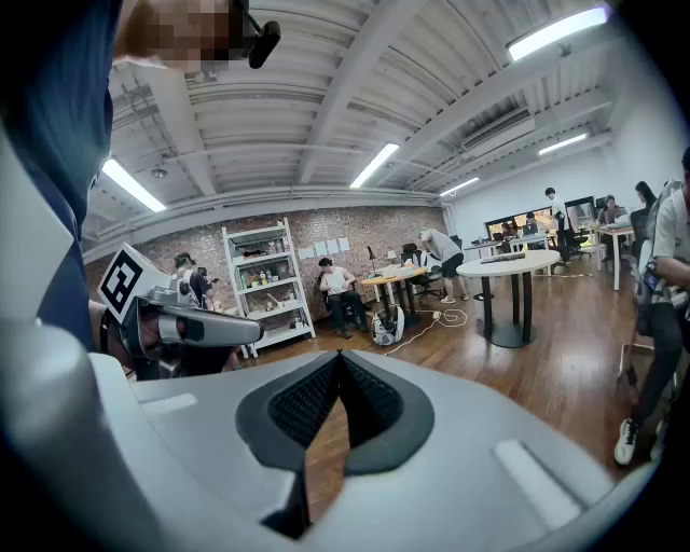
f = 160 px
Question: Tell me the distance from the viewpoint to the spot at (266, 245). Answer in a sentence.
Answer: From the lens, the spot at (266, 245) is about 2.70 m away.

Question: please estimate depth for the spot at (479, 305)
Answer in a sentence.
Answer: By my estimate, the spot at (479, 305) is 1.57 m from the camera.

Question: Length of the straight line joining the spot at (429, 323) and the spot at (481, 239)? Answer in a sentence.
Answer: The distance from the spot at (429, 323) to the spot at (481, 239) is 3.23 m.

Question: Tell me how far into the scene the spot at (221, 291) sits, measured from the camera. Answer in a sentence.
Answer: By my estimate, the spot at (221, 291) is 2.36 m from the camera.

